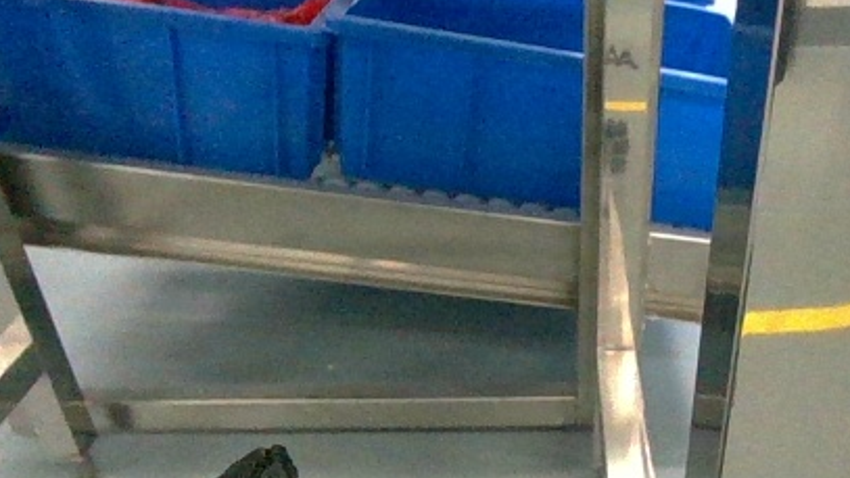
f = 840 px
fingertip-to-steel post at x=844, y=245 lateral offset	Right: 2.2 inches
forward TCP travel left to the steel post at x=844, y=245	3.4 inches
